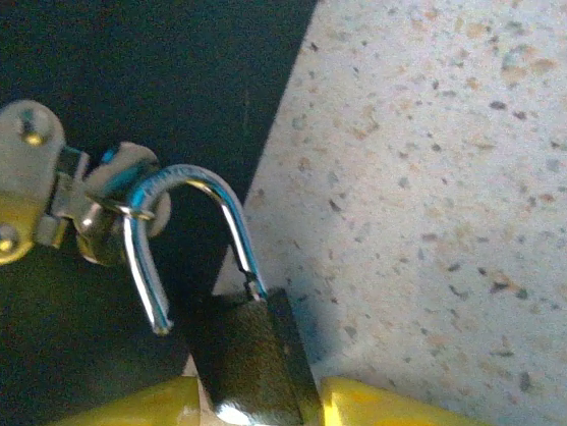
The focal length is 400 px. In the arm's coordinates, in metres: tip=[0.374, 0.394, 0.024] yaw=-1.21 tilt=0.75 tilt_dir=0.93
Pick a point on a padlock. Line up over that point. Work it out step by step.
Padlock: at (253, 355)
Spot straight below the gripper: (258, 396)
Error right in the image ≈ 0.003 m
Error up in the image ≈ 0.011 m
Image right, in the arm's axes = (cos(yaw), sin(yaw)) = (cos(-1.21), sin(-1.21)) = (0.353, -0.936)
Image up, in the arm's axes = (-sin(yaw), cos(yaw)) = (0.936, 0.353)
Move = error right · image right + error up · image up = 0.003 · (0.353, -0.936) + 0.011 · (0.936, 0.353) = (0.011, 0.001) m
New position = tip + move = (0.374, 0.394) + (0.011, 0.001) = (0.385, 0.395) m
Distance to move = √(0.011² + 0.001²) = 0.011 m
Already lined up (within 0.02 m)? 0.011 < 0.02, so yes
